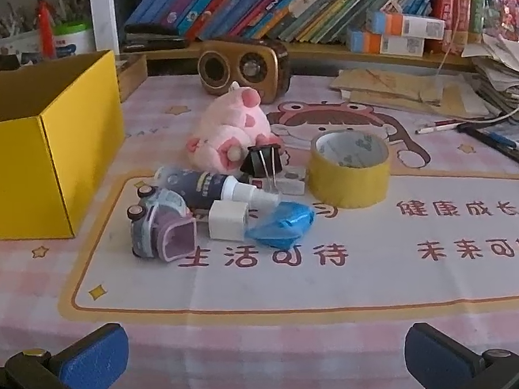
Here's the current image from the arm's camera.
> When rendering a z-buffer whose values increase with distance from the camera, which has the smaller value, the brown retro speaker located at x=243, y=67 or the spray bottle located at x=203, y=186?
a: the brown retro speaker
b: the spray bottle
b
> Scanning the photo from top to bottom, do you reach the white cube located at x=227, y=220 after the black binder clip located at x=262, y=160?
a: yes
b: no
a
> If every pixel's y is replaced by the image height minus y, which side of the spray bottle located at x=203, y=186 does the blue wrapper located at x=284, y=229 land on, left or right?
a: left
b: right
b
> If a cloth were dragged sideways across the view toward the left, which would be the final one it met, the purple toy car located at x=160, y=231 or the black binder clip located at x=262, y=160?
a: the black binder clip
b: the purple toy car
b
